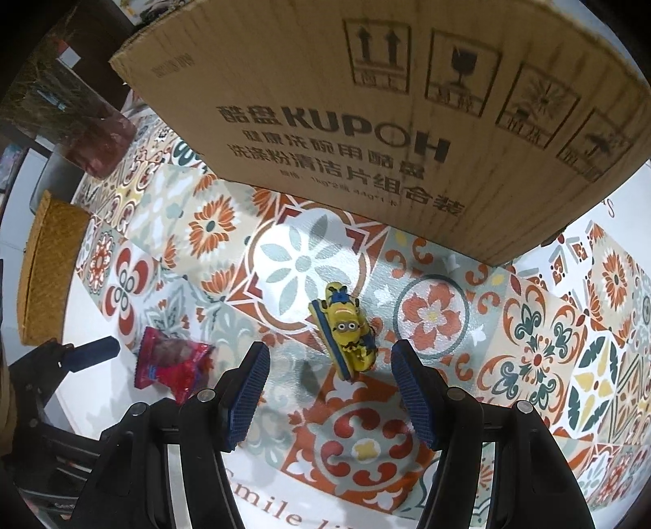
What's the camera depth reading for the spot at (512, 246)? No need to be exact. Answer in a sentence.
It's roughly 0.10m from the lens.

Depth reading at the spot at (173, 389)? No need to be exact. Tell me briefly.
Somewhere near 0.14m.

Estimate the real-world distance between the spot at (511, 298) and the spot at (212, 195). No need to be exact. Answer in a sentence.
The distance is about 0.25m.

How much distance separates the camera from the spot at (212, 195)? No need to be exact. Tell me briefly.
Roughly 0.20m from the viewpoint.

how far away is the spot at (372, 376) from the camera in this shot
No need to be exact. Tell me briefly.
About 0.15m from the camera.

